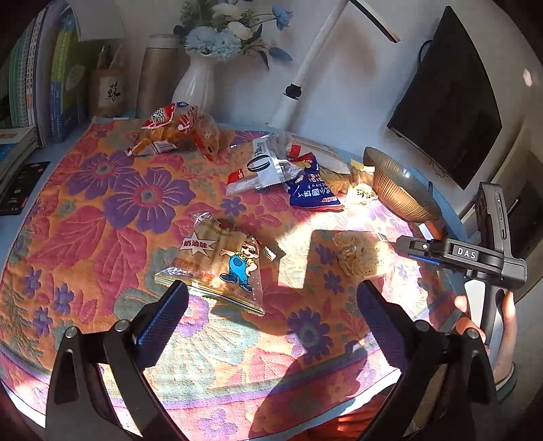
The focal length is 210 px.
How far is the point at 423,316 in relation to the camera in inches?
9.66

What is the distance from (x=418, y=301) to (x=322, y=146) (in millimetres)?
347

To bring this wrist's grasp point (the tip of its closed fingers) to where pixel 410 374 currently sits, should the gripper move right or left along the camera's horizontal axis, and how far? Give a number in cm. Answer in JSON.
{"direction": "right", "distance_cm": 4.3}

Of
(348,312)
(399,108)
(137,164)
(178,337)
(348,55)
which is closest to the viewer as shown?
(178,337)

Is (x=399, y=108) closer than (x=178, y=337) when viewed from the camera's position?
No

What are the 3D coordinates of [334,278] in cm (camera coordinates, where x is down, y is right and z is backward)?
(6.7, 7.7, -24.1)

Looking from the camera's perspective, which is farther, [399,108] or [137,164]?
[399,108]

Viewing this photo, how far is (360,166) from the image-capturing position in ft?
1.203

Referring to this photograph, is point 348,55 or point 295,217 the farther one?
point 348,55

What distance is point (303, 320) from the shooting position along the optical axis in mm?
189

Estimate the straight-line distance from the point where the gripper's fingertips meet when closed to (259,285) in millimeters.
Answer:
43

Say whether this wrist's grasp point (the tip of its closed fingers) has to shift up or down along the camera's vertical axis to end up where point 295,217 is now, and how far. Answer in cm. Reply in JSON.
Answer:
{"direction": "up", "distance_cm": 4.3}

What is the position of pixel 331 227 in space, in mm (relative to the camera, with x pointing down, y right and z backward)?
(6, 91, -311)

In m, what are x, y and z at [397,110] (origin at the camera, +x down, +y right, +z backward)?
(-0.332, 0.368, -0.464)

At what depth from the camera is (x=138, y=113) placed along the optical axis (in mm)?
335

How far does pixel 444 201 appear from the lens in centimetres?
59.0

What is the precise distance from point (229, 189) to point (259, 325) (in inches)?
6.97

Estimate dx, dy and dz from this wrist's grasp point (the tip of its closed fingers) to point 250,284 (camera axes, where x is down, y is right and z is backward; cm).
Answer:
(1.4, -1.6, -3.3)

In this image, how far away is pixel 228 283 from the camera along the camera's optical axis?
15.6 cm

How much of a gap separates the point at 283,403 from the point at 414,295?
0.272 metres

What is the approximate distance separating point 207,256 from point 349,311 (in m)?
0.167

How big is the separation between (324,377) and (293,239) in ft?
0.550

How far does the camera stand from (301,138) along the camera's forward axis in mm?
396

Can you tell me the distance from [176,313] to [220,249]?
8.5 cm

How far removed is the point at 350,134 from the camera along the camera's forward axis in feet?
2.023

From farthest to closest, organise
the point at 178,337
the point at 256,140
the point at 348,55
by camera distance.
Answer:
the point at 348,55, the point at 256,140, the point at 178,337

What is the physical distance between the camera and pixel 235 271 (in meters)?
0.161
